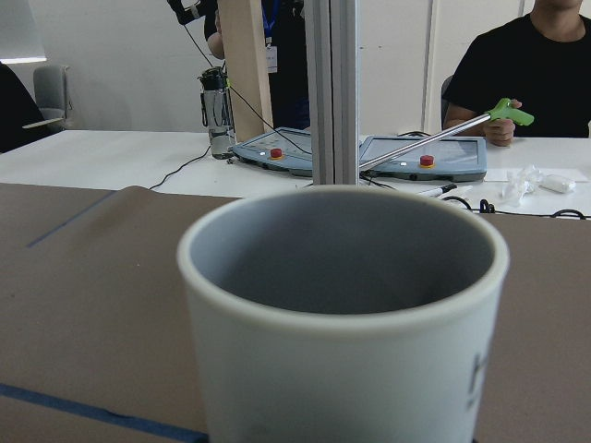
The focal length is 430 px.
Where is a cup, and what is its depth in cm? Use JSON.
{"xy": [357, 343], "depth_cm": 8.5}
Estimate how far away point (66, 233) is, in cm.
62.0
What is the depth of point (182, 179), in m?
1.071
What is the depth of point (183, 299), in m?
0.461
